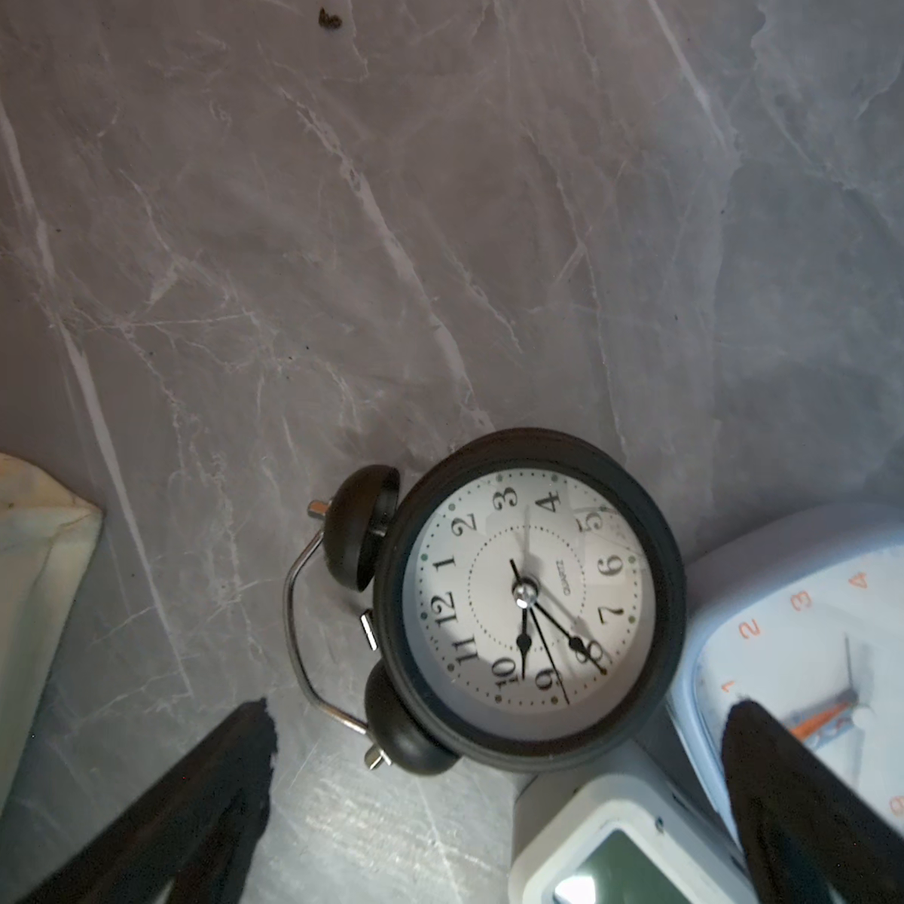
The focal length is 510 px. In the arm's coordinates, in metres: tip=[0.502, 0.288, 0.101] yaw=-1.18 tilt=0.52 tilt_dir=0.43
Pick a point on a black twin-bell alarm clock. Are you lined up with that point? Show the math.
Black twin-bell alarm clock: at (529, 596)
Spot straight below the gripper: (505, 648)
Gap right in the image: about 0.007 m
Gap up in the image: about 0.013 m
Image right, in the arm's axes = (cos(yaw), sin(yaw)) = (cos(-1.18), sin(-1.18)) = (0.381, -0.925)
Image up, in the arm's axes = (-sin(yaw), cos(yaw)) = (0.925, 0.381)
Move = gap right * image right + gap up * image up = 0.007 * (0.381, -0.925) + 0.013 * (0.925, 0.381) = (0.015, -0.002) m
Target = tip + move = (0.502, 0.288) + (0.015, -0.002) = (0.517, 0.286) m
Distance to move = sqrt(0.015^2 + (-0.002)^2) = 0.015 m
Lined up (within 0.02 m)? 0.015 < 0.02, so yes
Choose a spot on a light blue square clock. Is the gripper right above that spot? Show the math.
Light blue square clock: at (887, 688)
Spot straight below the gripper: (505, 648)
Gap right in the image: about 0.106 m
Gap up in the image: about -0.010 m
Image right, in the arm's axes = (cos(yaw), sin(yaw)) = (cos(-1.18), sin(-1.18)) = (0.381, -0.925)
Image up, in the arm's axes = (-sin(yaw), cos(yaw)) = (0.925, 0.381)
Move = gap right * image right + gap up * image up = 0.106 * (0.381, -0.925) + (-0.010) * (0.925, 0.381) = (0.031, -0.102) m
Target = tip + move = (0.502, 0.288) + (0.031, -0.102) = (0.533, 0.186) m
Distance to move = sqrt(0.031^2 + (-0.102)^2) = 0.107 m
Lined up (within 0.02 m)? 0.107 >= 0.02, so no
